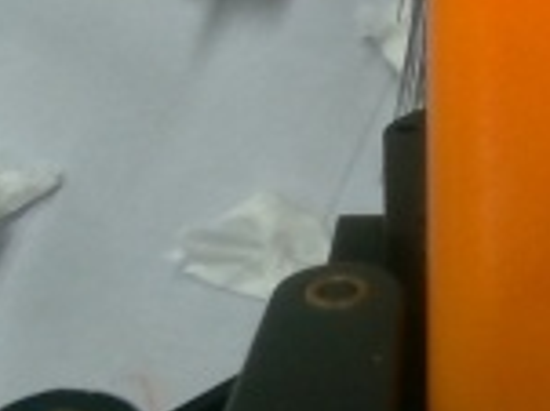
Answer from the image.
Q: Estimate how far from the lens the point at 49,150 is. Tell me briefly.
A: Somewhere near 8.7 inches.
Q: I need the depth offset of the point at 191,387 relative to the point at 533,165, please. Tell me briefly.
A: 5.1 inches more distance.
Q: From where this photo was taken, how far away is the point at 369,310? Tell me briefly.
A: Approximately 3.2 inches.
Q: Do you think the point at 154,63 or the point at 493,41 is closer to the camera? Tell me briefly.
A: Looks like the point at 493,41.
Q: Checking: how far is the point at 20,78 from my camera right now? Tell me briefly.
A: It's 8.9 inches away.
